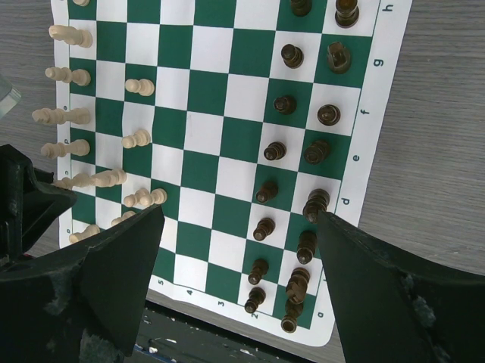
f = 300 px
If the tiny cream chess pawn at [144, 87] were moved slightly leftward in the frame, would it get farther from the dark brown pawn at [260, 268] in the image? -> Yes
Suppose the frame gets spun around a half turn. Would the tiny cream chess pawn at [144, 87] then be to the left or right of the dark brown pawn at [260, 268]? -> Right
